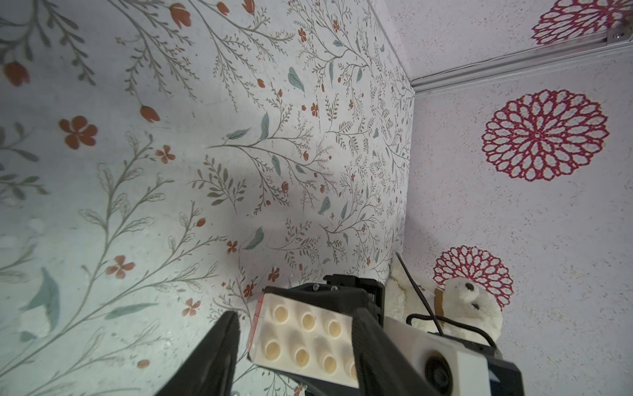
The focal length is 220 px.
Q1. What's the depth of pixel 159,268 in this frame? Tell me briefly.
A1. Pixel 159,268 lies at roughly 15.4 cm from the camera.

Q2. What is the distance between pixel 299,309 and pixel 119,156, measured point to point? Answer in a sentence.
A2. The actual distance between pixel 299,309 and pixel 119,156 is close to 13.8 cm.

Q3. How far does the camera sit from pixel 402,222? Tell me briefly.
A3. The depth at pixel 402,222 is 64.7 cm.

